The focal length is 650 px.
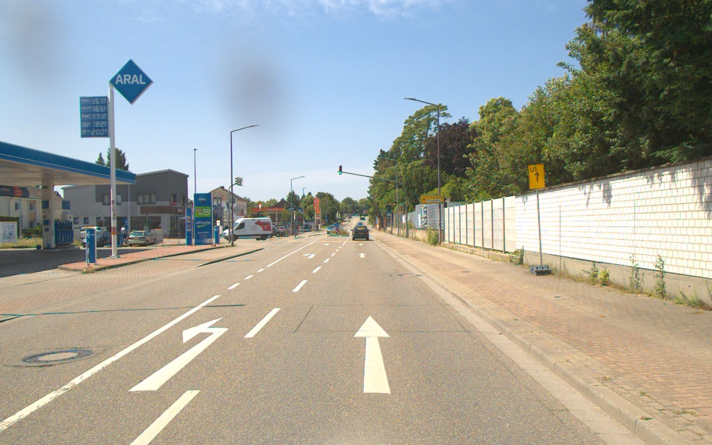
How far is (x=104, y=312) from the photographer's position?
12.4 metres

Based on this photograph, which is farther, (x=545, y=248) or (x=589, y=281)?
(x=545, y=248)

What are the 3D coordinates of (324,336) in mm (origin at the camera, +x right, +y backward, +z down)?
(-423, -8860, 1492)

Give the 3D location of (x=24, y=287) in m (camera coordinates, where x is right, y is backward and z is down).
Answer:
(-9.46, -18.72, 1.75)

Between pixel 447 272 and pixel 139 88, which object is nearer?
pixel 447 272

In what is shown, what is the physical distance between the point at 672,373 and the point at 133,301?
37.8 feet

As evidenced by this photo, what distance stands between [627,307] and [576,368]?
14.4ft

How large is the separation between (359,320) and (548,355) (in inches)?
145

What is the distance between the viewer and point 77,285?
19.1 metres

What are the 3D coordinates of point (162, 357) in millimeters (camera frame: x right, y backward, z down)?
(-2260, -7633, 1507)

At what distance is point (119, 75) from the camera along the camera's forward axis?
103 feet

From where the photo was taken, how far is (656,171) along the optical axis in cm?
1173

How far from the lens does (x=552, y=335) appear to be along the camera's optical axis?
8.28 metres

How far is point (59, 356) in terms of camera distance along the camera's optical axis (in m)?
8.10

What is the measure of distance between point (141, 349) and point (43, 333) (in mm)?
2723

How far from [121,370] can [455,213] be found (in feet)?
101

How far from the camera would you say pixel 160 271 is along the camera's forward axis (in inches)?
991

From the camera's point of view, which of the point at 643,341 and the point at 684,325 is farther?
the point at 684,325

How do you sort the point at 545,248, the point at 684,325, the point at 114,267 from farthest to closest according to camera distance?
the point at 114,267
the point at 545,248
the point at 684,325

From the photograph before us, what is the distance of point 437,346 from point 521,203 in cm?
1410

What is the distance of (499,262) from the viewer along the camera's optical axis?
22408 millimetres

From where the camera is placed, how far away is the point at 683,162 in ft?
34.8

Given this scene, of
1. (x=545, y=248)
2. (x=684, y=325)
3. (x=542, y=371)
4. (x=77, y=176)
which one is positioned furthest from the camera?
(x=77, y=176)
